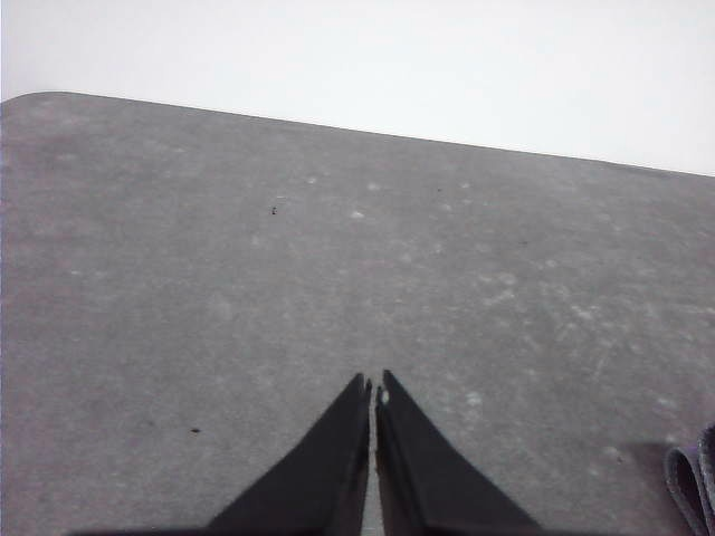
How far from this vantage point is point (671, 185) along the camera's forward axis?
2.287 ft

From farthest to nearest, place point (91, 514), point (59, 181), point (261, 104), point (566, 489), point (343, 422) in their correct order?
point (261, 104)
point (59, 181)
point (566, 489)
point (91, 514)
point (343, 422)

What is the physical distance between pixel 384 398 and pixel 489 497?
0.038 metres

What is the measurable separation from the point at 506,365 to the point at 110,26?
2.011ft

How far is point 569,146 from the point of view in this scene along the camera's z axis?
0.704m

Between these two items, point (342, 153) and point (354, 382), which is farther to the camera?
point (342, 153)

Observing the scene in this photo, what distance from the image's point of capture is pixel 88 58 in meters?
0.638

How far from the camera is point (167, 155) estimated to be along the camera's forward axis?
1.747 ft

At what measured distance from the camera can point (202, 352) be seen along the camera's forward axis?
29.6 centimetres

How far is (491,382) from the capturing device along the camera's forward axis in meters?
0.310

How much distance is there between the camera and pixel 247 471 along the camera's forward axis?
23.4cm

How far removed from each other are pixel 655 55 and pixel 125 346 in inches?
26.87

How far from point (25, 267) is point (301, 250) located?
0.188 meters

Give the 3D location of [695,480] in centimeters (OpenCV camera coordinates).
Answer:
(15.9, 10.5, 25.0)

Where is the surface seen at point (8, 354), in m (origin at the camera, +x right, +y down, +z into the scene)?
(-0.195, 0.047, 0.273)

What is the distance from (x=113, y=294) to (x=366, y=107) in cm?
44.4

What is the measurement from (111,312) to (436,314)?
21.3 centimetres

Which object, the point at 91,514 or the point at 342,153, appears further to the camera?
the point at 342,153

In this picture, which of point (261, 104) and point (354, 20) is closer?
point (354, 20)

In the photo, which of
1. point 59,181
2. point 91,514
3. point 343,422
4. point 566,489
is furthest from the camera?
point 59,181

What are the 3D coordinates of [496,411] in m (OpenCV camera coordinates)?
(0.071, 0.082, 0.290)

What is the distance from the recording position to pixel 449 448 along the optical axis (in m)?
0.090

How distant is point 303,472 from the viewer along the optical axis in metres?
0.080
